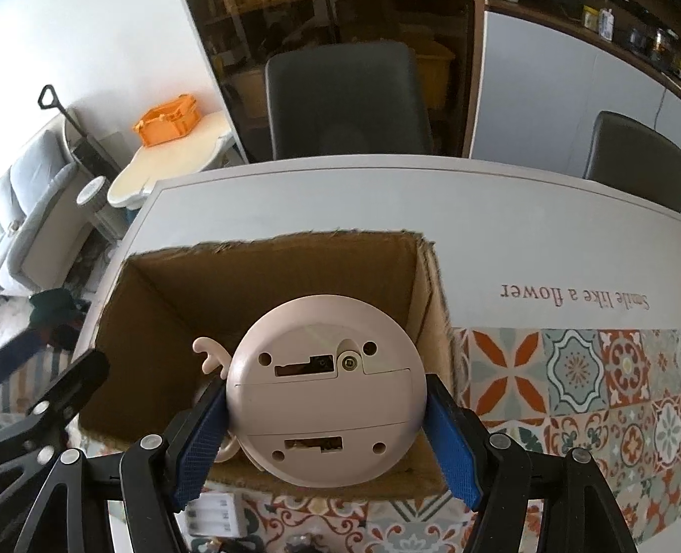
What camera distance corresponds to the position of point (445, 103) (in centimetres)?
93.6

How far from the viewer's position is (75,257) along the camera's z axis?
1.406 meters

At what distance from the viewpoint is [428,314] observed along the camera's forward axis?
0.191 metres

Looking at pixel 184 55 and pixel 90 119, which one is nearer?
pixel 184 55

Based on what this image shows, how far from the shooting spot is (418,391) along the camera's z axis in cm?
9.4

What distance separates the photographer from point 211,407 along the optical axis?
85mm

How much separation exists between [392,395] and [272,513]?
238 millimetres

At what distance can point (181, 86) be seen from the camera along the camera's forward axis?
1.137m

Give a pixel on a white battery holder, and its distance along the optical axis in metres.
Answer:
(213, 512), 0.213 metres

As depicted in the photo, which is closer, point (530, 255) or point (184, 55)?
point (530, 255)

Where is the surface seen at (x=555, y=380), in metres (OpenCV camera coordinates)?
(0.234, 0.106, 0.257)

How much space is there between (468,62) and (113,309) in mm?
1086

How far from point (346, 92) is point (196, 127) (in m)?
0.911

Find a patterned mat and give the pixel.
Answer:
[594, 390]

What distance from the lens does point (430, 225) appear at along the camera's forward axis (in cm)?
38.6

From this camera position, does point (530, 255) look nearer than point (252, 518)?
No

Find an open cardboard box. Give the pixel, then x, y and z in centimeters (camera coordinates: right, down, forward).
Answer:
(270, 266), at (-4.7, -0.7, 20.4)

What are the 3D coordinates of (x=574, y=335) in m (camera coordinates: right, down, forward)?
(0.277, 0.062, 0.280)

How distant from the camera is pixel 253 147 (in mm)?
1129

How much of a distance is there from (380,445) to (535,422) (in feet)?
0.819
